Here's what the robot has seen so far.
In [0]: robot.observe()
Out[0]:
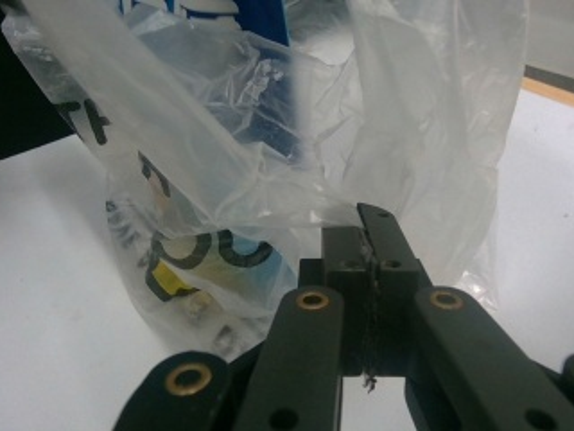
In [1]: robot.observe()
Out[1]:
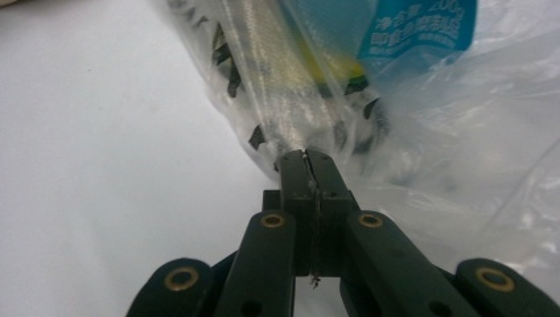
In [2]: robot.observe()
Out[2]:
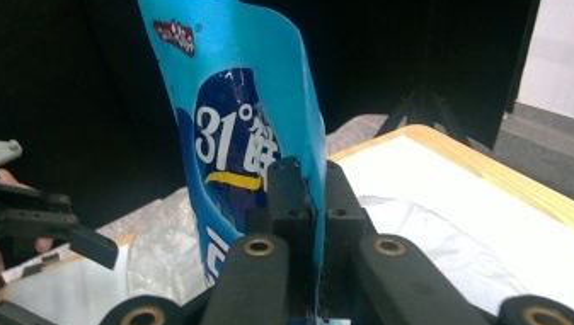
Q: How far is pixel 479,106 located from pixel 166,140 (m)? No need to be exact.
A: 1.06 metres
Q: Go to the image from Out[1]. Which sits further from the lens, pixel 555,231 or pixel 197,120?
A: pixel 197,120
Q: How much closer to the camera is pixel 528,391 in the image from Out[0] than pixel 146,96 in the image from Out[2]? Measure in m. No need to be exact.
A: 1.01 metres
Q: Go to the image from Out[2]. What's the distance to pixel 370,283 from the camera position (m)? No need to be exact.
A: 0.06 metres
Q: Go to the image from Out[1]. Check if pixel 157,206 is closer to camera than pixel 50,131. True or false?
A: true
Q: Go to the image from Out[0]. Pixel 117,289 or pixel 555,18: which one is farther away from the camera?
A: pixel 555,18
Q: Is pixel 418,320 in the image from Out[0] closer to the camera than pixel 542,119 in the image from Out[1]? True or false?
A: true
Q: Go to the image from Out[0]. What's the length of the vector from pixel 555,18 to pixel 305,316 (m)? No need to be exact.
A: 1.79 metres
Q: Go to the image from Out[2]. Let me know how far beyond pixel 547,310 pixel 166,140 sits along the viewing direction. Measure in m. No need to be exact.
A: 1.09 metres
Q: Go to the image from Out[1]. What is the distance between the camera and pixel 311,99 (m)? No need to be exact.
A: 0.11 metres
